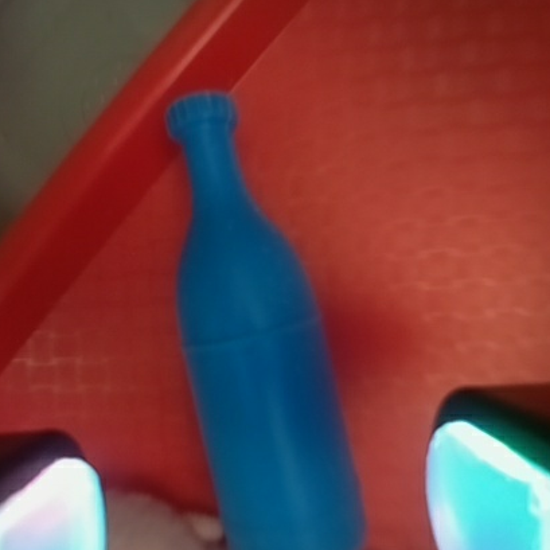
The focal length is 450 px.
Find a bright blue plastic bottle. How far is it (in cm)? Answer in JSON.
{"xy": [256, 394], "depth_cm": 10.3}
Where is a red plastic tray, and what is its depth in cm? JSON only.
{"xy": [506, 153], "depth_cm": 12.6}
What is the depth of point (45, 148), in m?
0.146
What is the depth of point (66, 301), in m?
0.139
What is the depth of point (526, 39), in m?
0.125
